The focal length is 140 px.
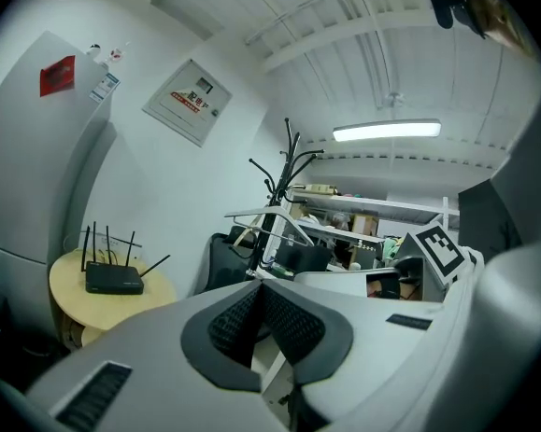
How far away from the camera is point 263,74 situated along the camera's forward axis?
114.7 centimetres

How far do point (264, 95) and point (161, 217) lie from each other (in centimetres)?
158.0

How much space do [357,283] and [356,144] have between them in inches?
101.54

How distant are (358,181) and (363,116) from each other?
1201 mm

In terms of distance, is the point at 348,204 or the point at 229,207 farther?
the point at 348,204

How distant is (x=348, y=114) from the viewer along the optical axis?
59.26 inches

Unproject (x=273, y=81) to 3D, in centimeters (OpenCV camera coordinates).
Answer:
(5.7, -163.5, 128.8)

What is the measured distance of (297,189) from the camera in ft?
6.894

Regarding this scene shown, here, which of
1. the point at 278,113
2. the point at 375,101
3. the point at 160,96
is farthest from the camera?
the point at 278,113

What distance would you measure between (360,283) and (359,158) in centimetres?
289.5

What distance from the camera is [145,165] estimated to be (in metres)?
0.648

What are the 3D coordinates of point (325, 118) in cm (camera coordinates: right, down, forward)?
(82.9, -142.1, 172.1)

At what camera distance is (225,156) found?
3.524 feet

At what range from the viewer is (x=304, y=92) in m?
1.414

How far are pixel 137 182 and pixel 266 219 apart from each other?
0.812m

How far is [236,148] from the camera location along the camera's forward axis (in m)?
1.144

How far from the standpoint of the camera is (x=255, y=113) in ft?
3.968

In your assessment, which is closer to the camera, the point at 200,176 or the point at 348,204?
the point at 200,176

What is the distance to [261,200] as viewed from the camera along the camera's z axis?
170.2 cm

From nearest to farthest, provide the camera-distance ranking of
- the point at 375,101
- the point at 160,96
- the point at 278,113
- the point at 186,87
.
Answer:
1. the point at 160,96
2. the point at 186,87
3. the point at 375,101
4. the point at 278,113

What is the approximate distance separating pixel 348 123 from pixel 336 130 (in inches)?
21.64

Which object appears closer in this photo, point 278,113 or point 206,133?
point 206,133

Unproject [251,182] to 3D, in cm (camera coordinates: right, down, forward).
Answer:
(-20.5, -37.2, 151.1)
